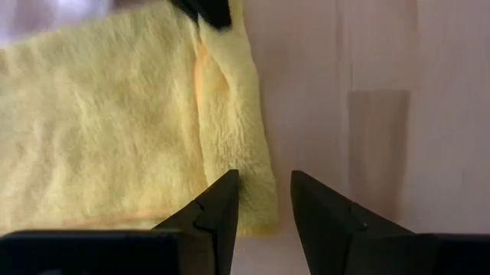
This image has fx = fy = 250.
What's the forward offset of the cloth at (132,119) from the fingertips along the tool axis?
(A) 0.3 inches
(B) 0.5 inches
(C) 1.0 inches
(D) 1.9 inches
(D) 1.9 inches
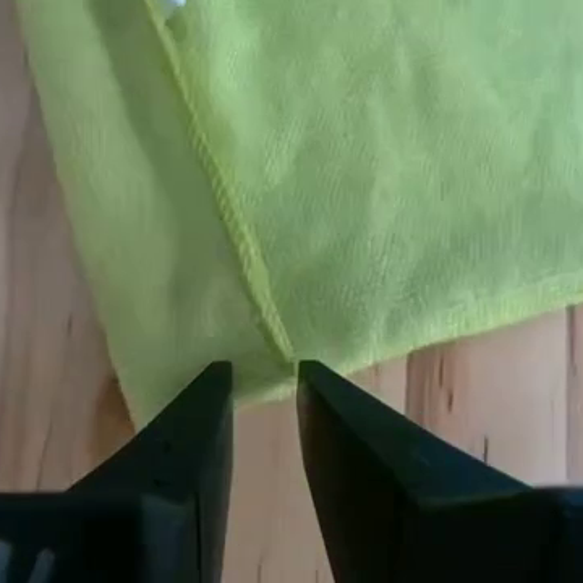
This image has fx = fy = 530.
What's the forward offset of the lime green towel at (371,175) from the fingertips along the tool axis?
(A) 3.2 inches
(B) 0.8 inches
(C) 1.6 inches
(C) 1.6 inches
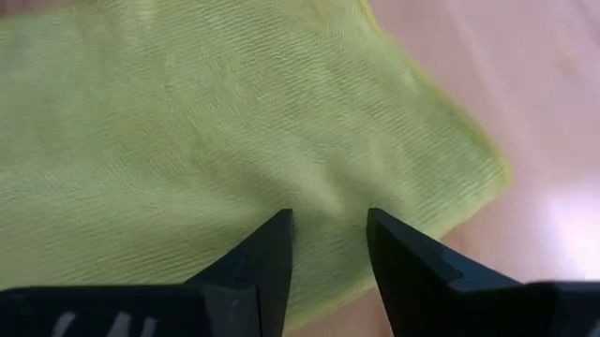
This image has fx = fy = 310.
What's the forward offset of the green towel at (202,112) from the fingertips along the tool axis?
0.9 inches.
